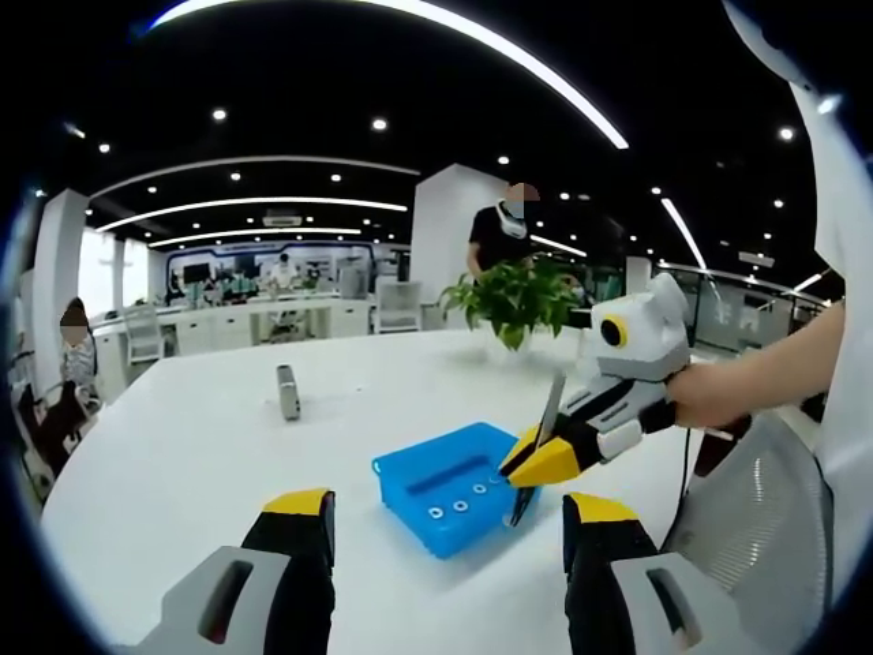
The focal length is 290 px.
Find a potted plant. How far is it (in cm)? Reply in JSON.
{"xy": [516, 296], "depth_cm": 69.6}
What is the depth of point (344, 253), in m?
4.890
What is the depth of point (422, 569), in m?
0.198
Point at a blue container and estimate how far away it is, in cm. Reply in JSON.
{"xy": [444, 487], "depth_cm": 30.9}
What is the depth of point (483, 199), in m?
3.047
